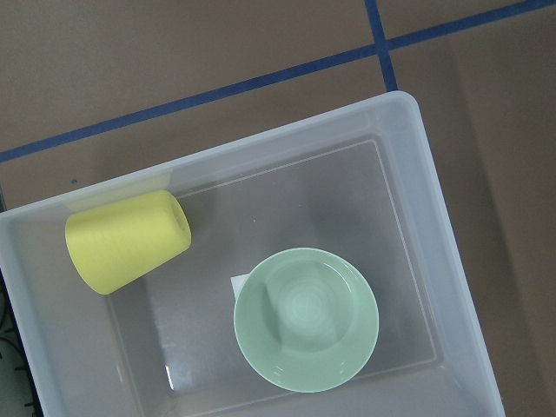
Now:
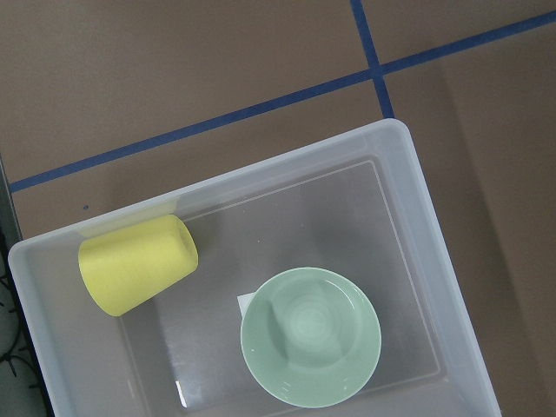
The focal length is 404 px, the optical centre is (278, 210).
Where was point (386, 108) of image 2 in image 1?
[390, 85]
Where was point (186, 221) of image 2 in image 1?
[179, 197]
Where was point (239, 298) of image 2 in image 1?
[232, 279]
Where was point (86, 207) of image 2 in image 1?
[74, 181]
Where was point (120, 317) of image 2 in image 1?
[108, 296]
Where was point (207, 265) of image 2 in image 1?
[200, 244]
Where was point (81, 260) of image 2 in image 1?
[68, 234]
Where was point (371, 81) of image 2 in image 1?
[376, 56]
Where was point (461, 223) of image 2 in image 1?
[464, 207]
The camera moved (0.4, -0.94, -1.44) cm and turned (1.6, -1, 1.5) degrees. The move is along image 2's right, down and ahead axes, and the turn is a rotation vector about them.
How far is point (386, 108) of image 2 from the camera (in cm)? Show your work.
Same point in image 1: (390, 85)
Lens distortion: small
Without the rotation = (390, 85) rotated by (-1.6, 1, -1.5) degrees = (394, 94)
Parallax in y = 94 − 108 = -14 px
Pixels from centre = 94 − 210 = -116 px
Depth = (focal length × move down − pixels from centre × move ahead) ÷ parallax = (404 × (-0.94) − (-116) × (-1.44)) ÷ (-14) = (-379.76 − 167.04) ÷ (-14) = -546.8 ÷ (-14) = 39.1 cm
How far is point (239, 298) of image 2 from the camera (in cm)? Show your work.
Same point in image 1: (232, 279)
Lens distortion: small
Without the rotation = (232, 279) rotated by (-1.6, 1, -1.5) degrees = (241, 292)
Parallax in y = 292 − 298 = -6 px, too small to triangulate
Depth by eye ≈ 39.8 cm
